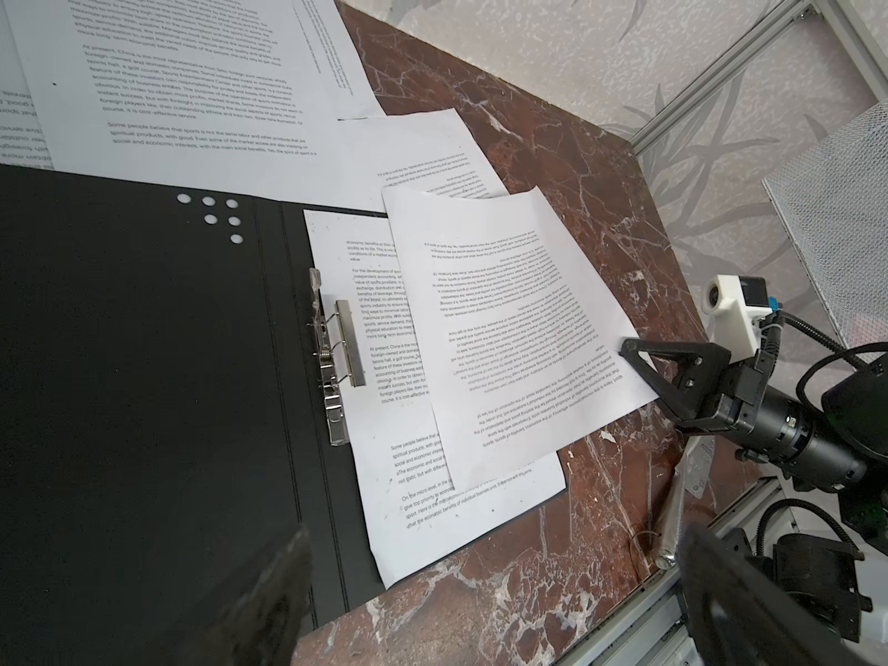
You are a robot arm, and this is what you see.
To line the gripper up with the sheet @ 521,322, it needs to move 3.7 centimetres right.
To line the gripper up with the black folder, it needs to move 20.5 centimetres left.
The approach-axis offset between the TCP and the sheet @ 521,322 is 34.0 centimetres.
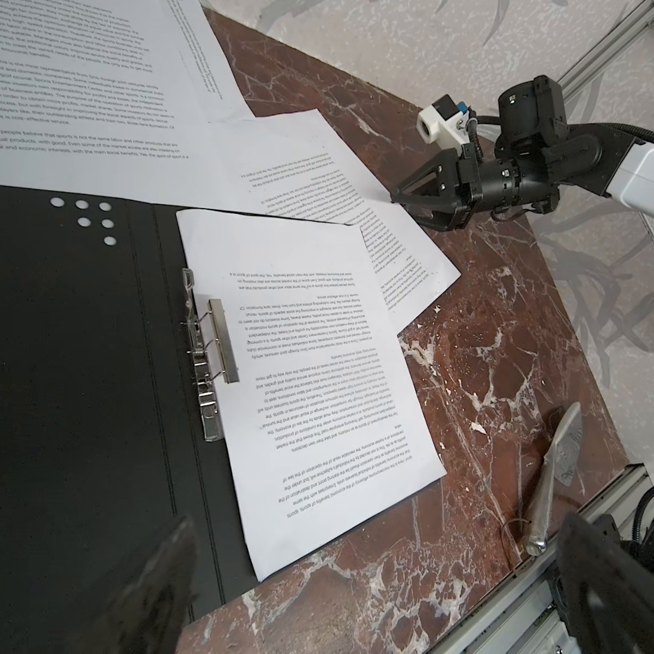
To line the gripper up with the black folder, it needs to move 20.7 centimetres left.
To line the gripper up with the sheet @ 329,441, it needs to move 4.0 centimetres left.
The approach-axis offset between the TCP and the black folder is 11.0 centimetres.
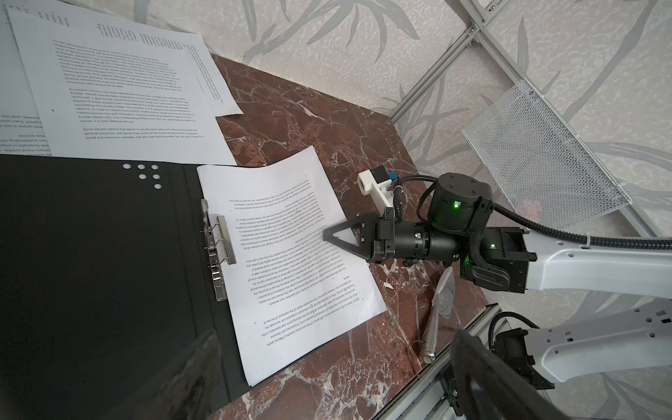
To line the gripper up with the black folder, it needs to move 23.0 centimetres left.
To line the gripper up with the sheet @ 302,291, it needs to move 4.7 centimetres left.
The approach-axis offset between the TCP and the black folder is 11.8 centimetres.
